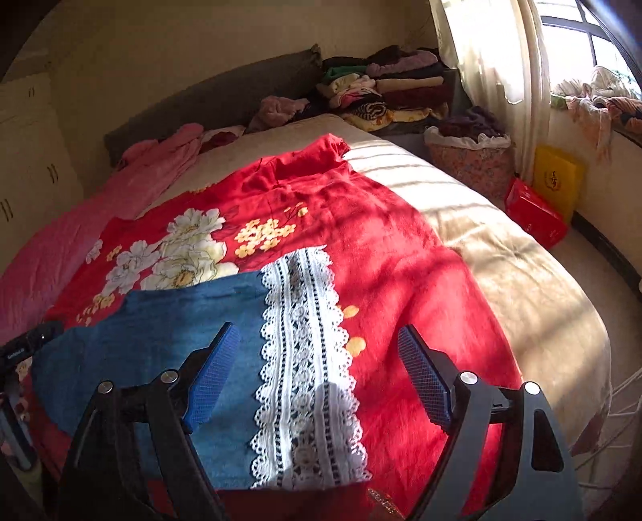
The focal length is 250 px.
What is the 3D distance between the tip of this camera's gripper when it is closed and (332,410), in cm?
5.3

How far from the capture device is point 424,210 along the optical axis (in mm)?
316

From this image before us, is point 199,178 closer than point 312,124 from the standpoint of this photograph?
Yes

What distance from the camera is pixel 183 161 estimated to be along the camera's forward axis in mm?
1131

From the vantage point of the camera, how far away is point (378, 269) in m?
0.24

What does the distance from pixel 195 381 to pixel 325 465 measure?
3.55 inches

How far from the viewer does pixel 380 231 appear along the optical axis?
28.3cm

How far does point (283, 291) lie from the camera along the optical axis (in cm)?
22.4

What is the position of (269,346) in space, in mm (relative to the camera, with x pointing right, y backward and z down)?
(-39, -189, 67)

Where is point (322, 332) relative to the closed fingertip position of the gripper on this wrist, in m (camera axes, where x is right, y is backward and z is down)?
(0.002, -0.052, 0.015)

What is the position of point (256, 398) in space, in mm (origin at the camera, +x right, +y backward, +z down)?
(-46, -158, 99)

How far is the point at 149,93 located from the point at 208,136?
3.180ft

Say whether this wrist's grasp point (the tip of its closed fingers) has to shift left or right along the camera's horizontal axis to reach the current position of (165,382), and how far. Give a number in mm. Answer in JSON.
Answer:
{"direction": "left", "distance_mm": 54}

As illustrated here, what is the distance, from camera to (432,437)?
0.359 ft

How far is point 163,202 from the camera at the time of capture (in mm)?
761

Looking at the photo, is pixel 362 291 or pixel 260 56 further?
pixel 260 56

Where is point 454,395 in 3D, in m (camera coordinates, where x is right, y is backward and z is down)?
(0.045, -0.065, 0.044)

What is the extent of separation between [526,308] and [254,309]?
10.36 inches

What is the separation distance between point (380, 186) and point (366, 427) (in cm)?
35.9

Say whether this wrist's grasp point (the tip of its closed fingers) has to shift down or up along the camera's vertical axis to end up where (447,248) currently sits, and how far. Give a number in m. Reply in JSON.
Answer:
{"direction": "up", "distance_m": 0.054}

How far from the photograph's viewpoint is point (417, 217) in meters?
0.30

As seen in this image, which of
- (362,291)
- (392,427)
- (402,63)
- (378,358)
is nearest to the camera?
(392,427)

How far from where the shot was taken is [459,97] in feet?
3.91

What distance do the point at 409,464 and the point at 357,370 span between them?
78 mm

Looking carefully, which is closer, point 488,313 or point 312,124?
point 488,313

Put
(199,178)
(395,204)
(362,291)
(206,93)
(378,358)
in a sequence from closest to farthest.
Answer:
(378,358), (362,291), (395,204), (199,178), (206,93)

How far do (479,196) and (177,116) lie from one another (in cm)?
222.6
